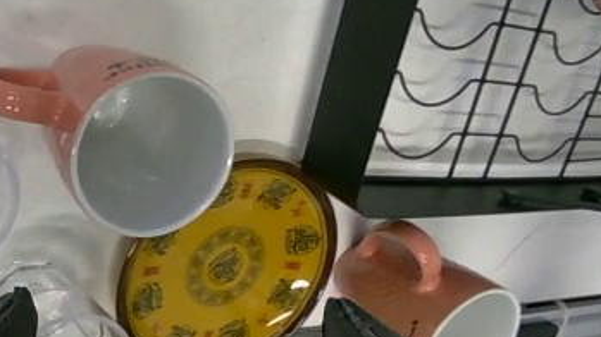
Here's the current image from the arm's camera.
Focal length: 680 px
Looking at the frame, which way is the yellow patterned plate at (216, 291) from the dish rack at (484, 93), up or down?
down
The salmon-pink mug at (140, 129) stays put; to reach it, must the dish rack at (484, 93) move farther from the camera or closer to it?
closer
What camera-frame translation would place the salmon-pink mug at (140, 129) exactly where the yellow patterned plate at (216, 291) is (left/right, up/down, forward/back)? Measure in cm.
3.4 cm right / 8.1 cm down / 13.5 cm forward
Is the salmon-pink mug too wide for fingers limited to a 2 cm opening? True or false?
true
For the dish rack at (484, 93) to end up at the salmon-pink mug, does it shift right or left?
left
